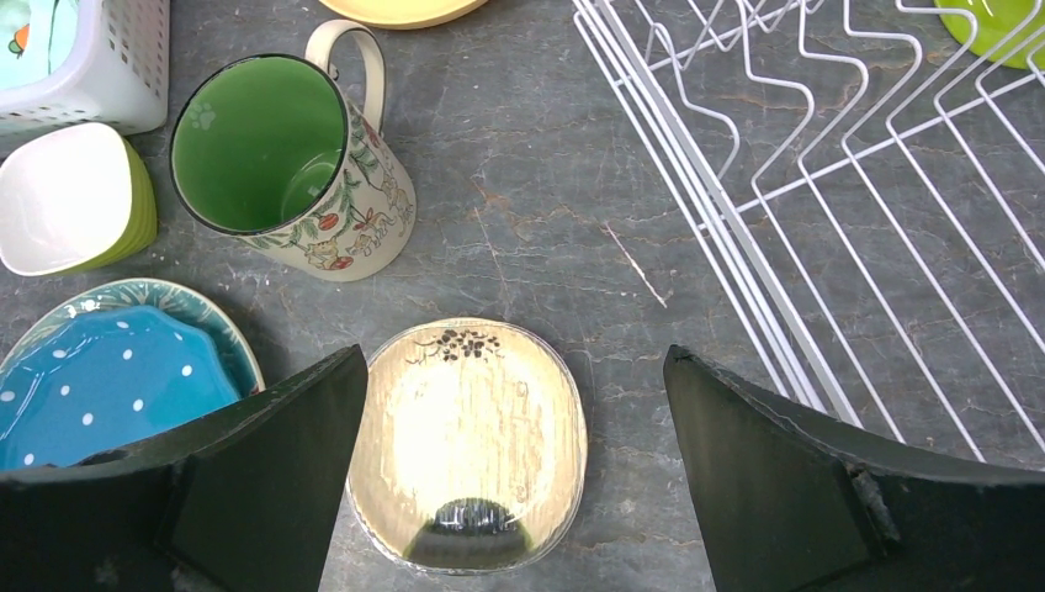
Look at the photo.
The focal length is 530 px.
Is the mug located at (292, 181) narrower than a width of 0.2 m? Yes.
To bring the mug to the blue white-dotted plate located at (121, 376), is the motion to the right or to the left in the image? Left.
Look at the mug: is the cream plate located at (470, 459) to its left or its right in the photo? Right.
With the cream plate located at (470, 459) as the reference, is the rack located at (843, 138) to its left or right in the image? Right.
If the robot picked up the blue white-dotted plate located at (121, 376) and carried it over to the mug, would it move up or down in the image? Up.
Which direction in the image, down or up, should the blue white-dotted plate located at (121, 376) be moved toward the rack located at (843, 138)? Up.
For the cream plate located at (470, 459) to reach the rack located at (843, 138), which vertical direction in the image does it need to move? Up.
